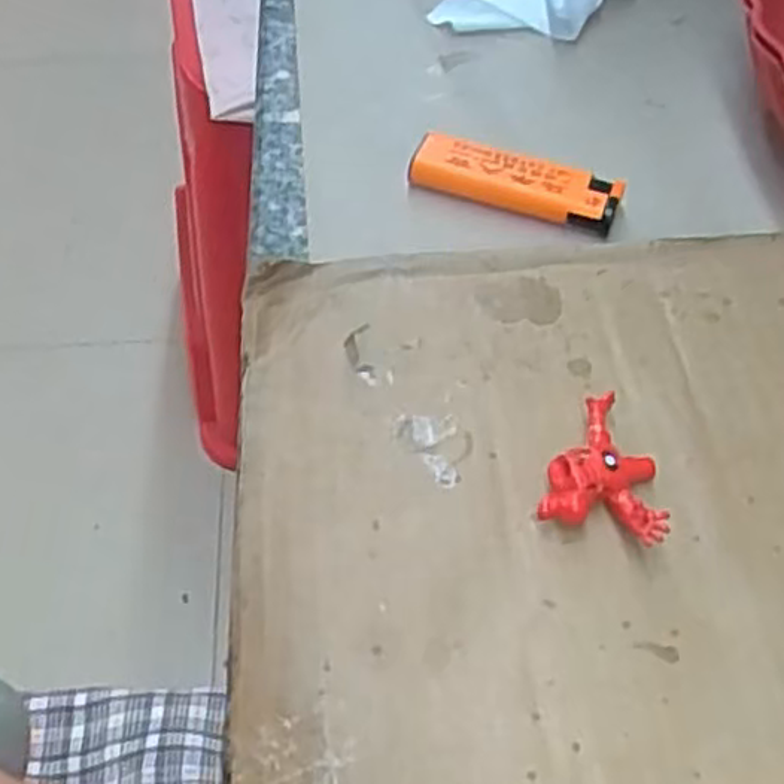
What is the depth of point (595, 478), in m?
0.287
